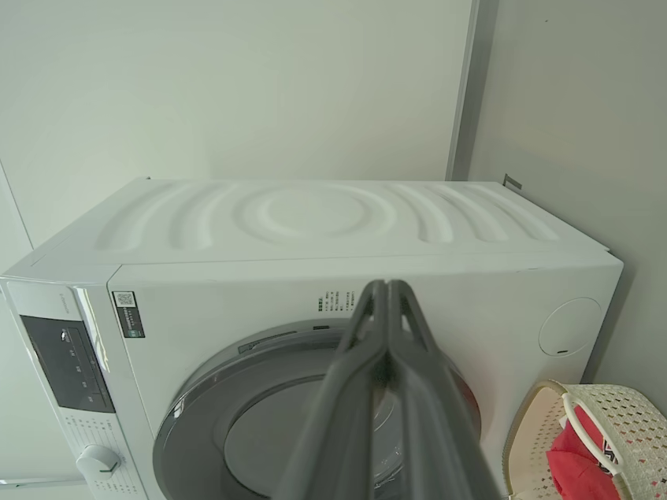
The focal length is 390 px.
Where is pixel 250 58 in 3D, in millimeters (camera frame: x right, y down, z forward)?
(-186, -431, 933)

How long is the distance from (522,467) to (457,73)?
2.969ft

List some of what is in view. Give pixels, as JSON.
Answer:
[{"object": "red garment", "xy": [578, 478]}, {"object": "white knob", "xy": [98, 461]}]

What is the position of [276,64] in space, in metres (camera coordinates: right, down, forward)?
(-0.131, -0.425, 0.947)

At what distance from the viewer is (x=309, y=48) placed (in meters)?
0.941

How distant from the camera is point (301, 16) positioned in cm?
91.5

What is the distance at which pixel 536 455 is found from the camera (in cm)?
53.5

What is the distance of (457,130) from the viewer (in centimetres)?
103.7

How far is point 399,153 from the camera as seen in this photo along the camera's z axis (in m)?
1.043

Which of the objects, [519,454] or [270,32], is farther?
[270,32]

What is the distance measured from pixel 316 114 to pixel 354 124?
0.099 meters

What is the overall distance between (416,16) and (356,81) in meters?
0.201

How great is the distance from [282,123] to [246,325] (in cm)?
67.3

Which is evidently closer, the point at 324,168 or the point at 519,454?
the point at 519,454

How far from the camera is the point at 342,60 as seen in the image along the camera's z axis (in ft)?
3.141

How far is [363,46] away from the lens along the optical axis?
95.1 centimetres

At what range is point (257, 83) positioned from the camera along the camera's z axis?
0.956 meters
